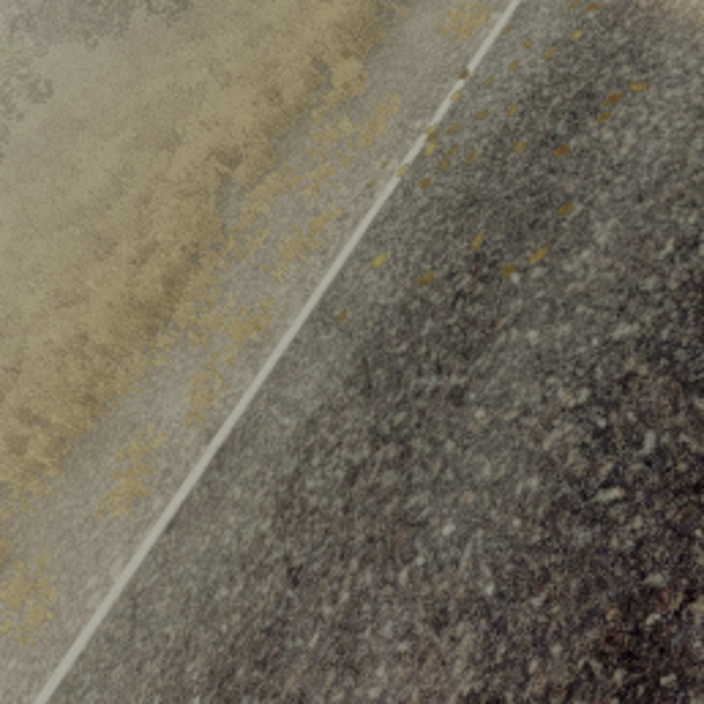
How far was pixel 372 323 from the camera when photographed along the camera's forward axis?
634cm

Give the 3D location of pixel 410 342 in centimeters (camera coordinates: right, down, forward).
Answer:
(40, -10, 588)

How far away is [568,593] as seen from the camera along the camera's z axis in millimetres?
4057

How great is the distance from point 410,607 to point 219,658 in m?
1.37

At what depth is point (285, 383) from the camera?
264 inches

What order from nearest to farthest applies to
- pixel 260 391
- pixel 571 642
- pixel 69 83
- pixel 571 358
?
pixel 571 642, pixel 571 358, pixel 260 391, pixel 69 83

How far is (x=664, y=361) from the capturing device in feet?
14.3

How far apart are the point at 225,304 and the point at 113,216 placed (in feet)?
10.3

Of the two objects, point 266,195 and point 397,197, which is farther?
point 266,195

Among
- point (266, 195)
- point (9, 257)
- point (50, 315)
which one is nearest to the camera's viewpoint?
point (266, 195)

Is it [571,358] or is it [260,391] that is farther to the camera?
[260,391]

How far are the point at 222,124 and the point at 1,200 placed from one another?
6233mm

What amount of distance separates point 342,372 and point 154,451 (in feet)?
7.52

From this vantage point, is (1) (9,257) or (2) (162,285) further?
(1) (9,257)

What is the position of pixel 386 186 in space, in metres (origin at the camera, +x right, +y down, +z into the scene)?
(0.31, -1.47, 7.49)

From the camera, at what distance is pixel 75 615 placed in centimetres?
708

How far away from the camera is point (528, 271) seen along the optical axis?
5450mm

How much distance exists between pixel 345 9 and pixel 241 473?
5931 millimetres

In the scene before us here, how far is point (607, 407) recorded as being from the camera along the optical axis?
445 cm

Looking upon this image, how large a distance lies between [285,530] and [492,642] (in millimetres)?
1816

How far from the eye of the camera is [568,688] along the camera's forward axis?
383cm

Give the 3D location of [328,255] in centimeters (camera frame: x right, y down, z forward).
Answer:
(-19, -89, 771)

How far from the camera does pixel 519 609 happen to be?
4.19 meters
